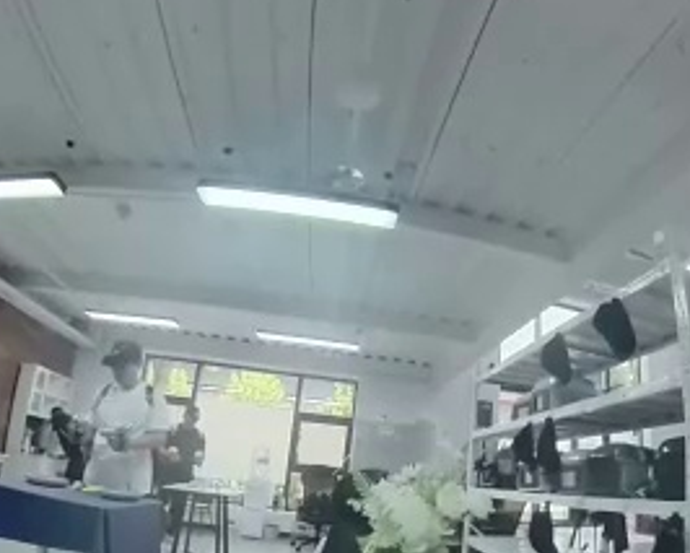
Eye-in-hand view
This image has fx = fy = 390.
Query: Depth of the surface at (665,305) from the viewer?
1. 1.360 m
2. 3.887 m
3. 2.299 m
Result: 1
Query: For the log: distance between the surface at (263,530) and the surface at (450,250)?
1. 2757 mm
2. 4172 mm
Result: 2
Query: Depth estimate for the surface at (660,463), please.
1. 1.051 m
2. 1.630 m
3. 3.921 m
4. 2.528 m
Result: 1
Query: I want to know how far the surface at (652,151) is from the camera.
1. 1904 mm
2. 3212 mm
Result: 1
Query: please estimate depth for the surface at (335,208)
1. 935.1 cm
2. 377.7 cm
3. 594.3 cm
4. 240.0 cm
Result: 4
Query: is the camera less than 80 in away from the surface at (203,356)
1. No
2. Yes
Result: 1
